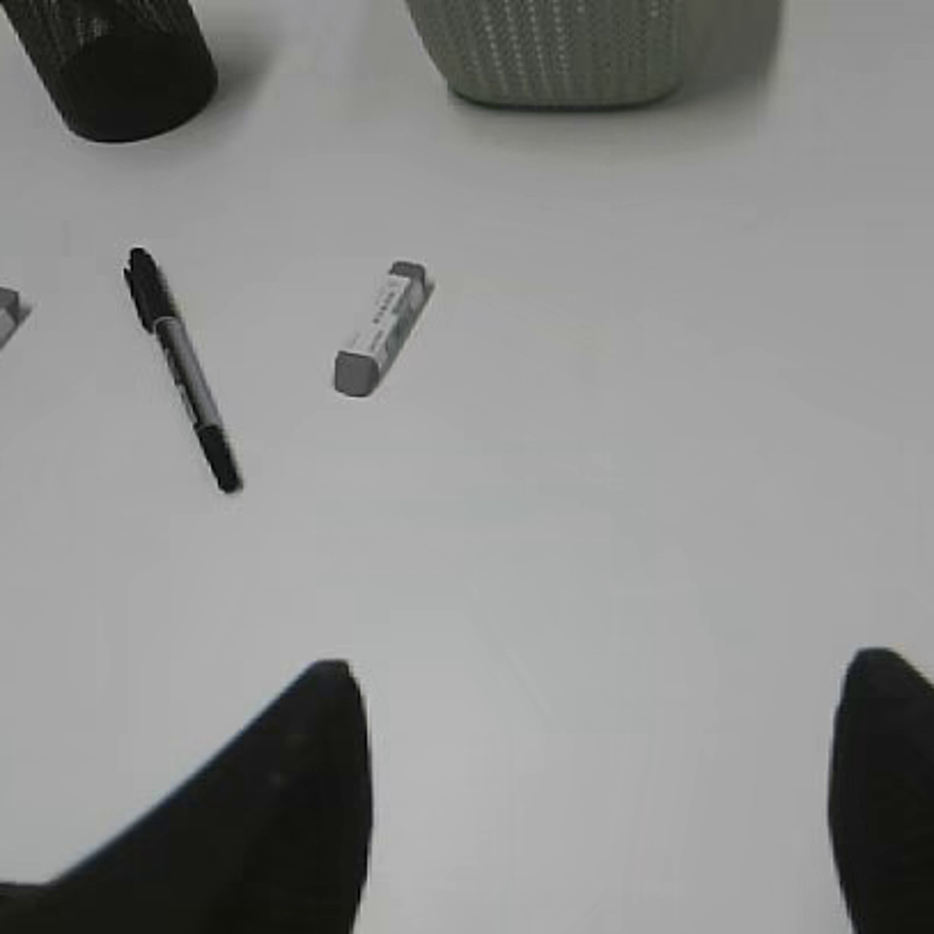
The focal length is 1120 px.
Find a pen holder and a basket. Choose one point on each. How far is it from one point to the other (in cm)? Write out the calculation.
Pen holder: at (109, 56), depth ≈ 51.0 cm
Basket: at (554, 47), depth ≈ 48.9 cm
Difference in the image plane ≈ 20.1 cm
Depth difference = 51.0 − 48.9 = 2.1 cm
Total distance = √(difference in the image plane² + depth difference²) = √(20.1² + 2.1²) = 20.2 cm
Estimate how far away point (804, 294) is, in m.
0.451
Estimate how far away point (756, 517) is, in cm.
39.2
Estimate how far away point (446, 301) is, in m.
0.463
